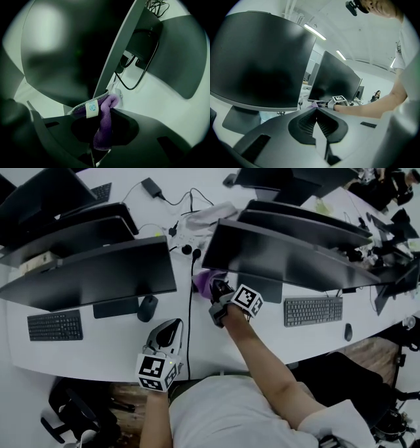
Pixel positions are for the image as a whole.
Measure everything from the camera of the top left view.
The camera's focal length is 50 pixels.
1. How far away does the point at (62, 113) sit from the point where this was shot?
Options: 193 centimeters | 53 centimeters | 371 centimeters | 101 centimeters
101 centimeters
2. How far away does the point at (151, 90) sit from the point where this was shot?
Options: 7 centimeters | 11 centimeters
11 centimeters
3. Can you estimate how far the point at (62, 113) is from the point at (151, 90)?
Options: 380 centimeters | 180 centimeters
180 centimeters
